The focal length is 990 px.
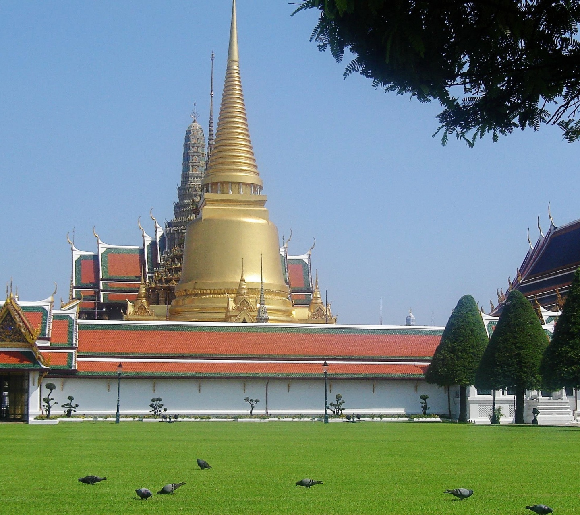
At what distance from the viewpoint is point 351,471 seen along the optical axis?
40.3 ft

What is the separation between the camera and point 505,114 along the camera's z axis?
6754 mm

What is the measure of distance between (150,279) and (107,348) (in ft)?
65.8

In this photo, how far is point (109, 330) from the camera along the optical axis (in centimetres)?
3697

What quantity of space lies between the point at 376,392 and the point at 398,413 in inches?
43.2

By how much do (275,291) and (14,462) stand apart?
34.8 m

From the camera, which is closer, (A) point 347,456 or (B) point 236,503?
(B) point 236,503

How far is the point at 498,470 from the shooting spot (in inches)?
495

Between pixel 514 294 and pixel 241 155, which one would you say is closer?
pixel 514 294

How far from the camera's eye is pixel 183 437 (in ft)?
66.9

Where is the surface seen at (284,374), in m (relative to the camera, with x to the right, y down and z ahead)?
(-0.20, 4.21, 35.56)

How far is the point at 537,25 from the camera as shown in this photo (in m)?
6.09

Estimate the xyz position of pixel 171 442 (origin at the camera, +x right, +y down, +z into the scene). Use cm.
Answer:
(-217, 341, 1816)

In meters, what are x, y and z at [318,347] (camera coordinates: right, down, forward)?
(1.08, 3.44, 37.56)

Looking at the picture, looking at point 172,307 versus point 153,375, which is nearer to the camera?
point 153,375

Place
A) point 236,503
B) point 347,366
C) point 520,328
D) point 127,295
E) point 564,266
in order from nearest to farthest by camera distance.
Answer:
point 236,503 < point 520,328 < point 347,366 < point 564,266 < point 127,295

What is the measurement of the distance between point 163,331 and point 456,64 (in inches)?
1256

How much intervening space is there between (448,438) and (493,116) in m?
14.2

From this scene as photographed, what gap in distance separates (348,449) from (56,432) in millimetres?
8371

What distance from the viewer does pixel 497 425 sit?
28.6 meters

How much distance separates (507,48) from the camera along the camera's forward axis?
624 cm

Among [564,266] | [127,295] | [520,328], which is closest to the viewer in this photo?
[520,328]

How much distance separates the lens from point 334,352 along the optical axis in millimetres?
37375
